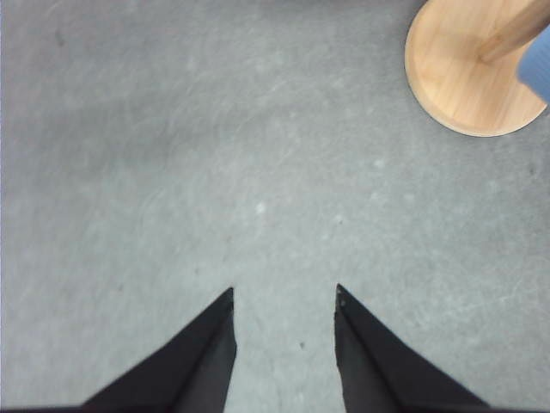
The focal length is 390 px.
### Depth estimate for the spot at x=81, y=241, please. Report lengths in metres. Round it. Number only.
0.38

### For this image, is the camera closer to the spot at x=278, y=399 or not, when compared with the spot at x=210, y=309? (Y/N)
N

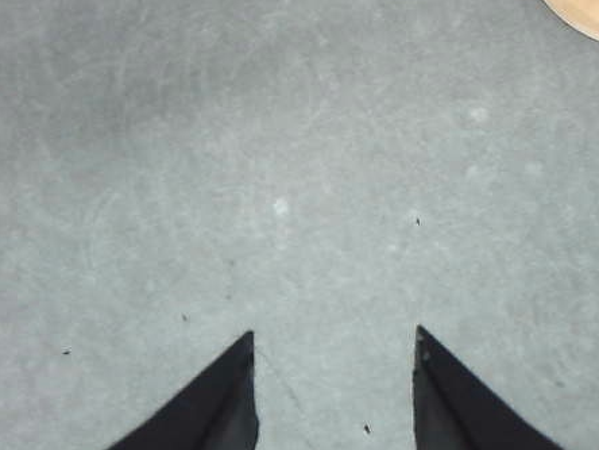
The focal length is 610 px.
### Depth estimate for the spot at x=252, y=41, please. Report lengths in metres. Round it. Number only.
0.35

### For this image, is the camera closer to the spot at x=178, y=50 or not, when compared with the spot at x=433, y=342? (Y/N)
N

